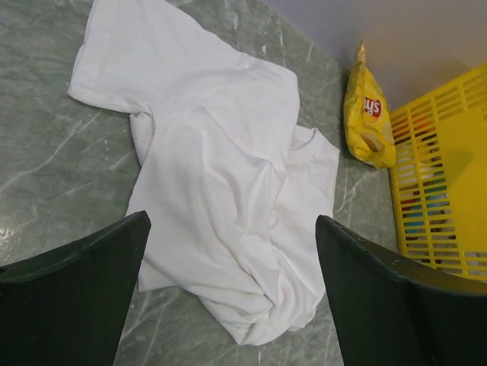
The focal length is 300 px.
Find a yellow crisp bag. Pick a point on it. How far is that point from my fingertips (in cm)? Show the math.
Where the fingertips would meet: pixel (230, 220), depth ≈ 14.9 cm
Yellow crisp bag: pixel (367, 122), depth ≈ 58.8 cm
Forward = object depth - fingertip depth = 58.8 - 14.9 = 43.9 cm
Right of the fingertips ≈ 25.5 cm
Down from the fingertips ≈ -14.2 cm
Straight-line distance = sqrt(forward^2 + right^2 + down^2) = sqrt(43.9^2 + 25.5^2 + (-14.2)^2) = 52.7 cm
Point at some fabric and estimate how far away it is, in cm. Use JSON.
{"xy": [233, 187], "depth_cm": 32.2}
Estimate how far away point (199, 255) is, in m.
0.29
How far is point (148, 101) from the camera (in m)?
0.31
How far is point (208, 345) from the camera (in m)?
0.30
